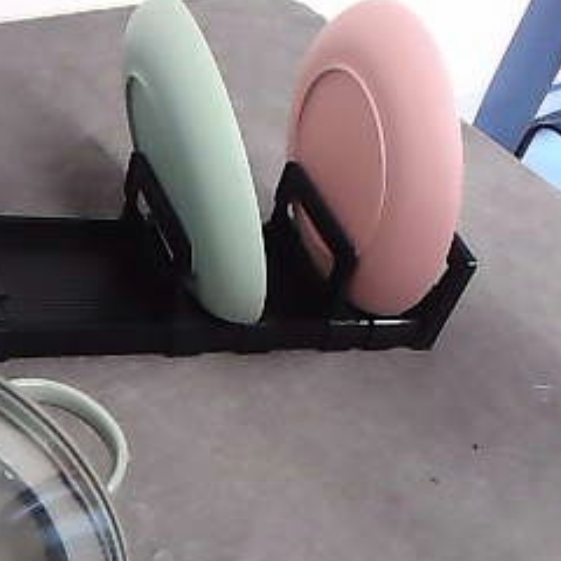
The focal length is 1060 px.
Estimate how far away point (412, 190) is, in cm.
62.1
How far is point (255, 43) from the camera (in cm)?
103.8
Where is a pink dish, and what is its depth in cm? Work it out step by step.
Pixel: (375, 127)
Edge pixels: (329, 23), (438, 279)
Size in pixels = √((438 − 329)² + (279 − 23)²) = 278 px
Actual size ≈ 17.2 cm
Distance from the camera = focal length × actual size ÷ size in pixels = 1060 × 17.2 ÷ 278 = 65.6 cm
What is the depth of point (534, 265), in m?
0.897
